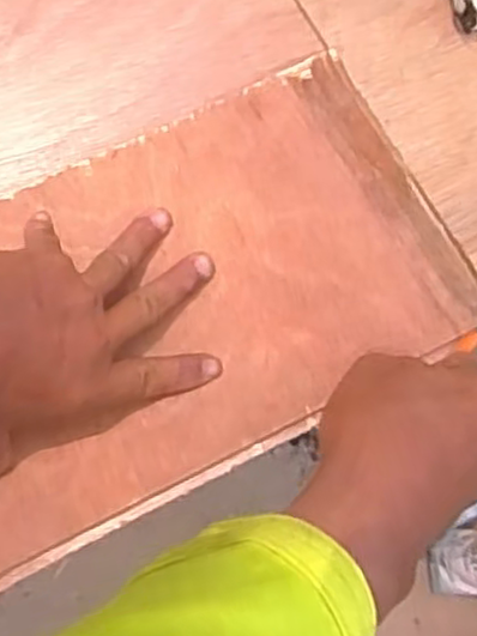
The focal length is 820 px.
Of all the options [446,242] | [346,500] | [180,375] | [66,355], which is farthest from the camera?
[446,242]

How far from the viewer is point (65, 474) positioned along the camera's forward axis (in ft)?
1.444

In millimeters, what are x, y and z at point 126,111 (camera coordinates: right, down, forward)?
(-69, -127, 492)

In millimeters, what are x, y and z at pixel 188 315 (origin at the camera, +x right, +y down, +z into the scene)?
(-28, -2, 464)

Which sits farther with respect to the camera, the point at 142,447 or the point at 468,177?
the point at 468,177

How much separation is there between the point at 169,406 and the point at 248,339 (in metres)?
0.057

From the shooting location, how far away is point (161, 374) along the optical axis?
0.438m

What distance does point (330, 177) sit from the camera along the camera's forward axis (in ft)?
1.594

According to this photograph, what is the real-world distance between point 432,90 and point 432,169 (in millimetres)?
53

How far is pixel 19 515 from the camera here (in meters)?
0.433

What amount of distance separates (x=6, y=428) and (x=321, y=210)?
0.215 metres

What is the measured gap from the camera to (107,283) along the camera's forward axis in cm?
42.3

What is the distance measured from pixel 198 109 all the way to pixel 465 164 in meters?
0.164

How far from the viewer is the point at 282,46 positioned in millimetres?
510

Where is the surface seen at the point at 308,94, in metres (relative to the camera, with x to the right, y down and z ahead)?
(0.043, -0.137, 0.497)

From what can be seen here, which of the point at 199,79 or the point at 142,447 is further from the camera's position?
the point at 199,79

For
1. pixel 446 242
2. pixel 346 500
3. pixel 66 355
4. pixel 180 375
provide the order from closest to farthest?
1. pixel 346 500
2. pixel 66 355
3. pixel 180 375
4. pixel 446 242

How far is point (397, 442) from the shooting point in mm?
340

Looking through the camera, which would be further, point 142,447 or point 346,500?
point 142,447

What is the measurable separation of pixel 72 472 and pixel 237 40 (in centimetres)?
28.1

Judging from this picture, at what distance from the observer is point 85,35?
1.645ft

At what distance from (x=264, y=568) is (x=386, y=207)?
0.256m

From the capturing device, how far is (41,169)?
1.566ft
